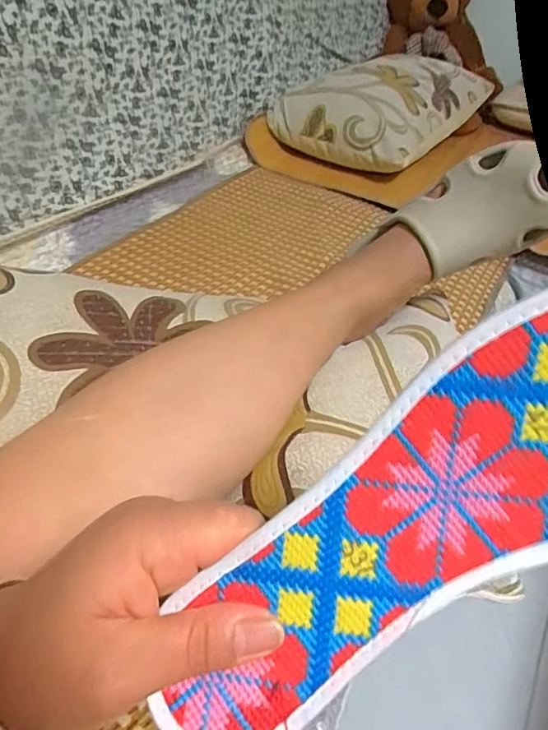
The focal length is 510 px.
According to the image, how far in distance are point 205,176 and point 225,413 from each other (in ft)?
2.542

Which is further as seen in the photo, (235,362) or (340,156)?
(340,156)

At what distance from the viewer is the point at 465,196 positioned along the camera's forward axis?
50.1 cm

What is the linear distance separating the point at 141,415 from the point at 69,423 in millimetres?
51

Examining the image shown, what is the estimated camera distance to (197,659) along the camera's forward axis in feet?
0.565

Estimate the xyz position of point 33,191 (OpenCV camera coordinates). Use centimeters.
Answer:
(-36.1, -26.1, 75.9)

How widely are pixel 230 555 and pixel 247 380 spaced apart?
24.1cm

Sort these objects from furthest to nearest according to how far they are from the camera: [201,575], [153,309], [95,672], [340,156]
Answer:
[340,156], [153,309], [201,575], [95,672]

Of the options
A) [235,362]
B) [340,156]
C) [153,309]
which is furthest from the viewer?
[340,156]

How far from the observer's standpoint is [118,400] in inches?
14.93

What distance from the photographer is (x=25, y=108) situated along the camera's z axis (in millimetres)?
728

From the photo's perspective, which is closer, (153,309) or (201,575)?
(201,575)

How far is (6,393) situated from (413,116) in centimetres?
110.4

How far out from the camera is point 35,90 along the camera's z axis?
733mm

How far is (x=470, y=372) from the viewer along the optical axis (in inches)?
6.74

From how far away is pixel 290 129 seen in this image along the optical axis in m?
1.202

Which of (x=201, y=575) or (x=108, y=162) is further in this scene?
(x=108, y=162)

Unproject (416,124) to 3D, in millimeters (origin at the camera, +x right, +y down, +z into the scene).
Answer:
(332, -560, 1178)

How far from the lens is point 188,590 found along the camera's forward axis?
19.2 cm

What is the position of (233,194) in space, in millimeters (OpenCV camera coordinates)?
(-83, -349, 1033)

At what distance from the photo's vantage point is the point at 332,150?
116.4 cm

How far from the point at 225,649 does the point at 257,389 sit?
262 millimetres

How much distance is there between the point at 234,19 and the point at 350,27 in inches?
21.37
